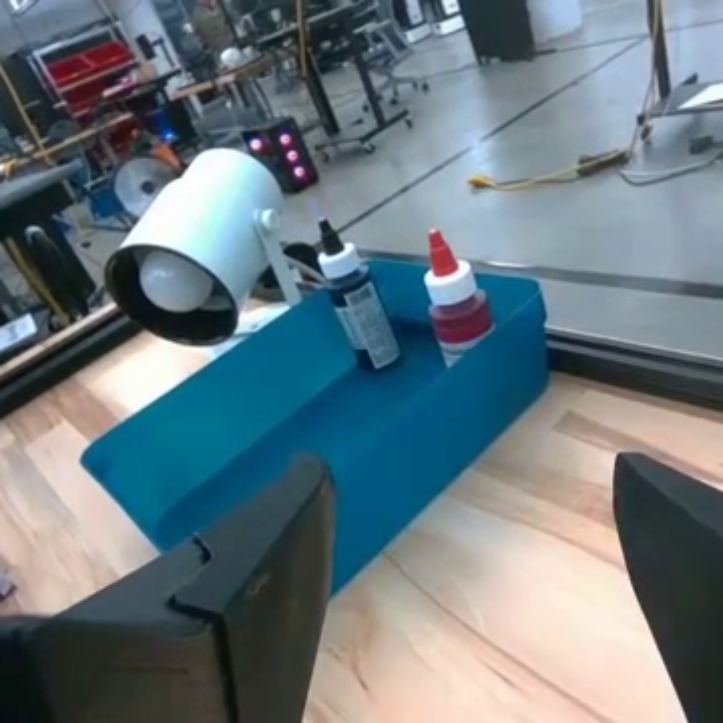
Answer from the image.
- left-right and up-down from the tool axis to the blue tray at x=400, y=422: 0.02 m to the left, 0.09 m down
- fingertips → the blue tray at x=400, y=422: 0.22 m
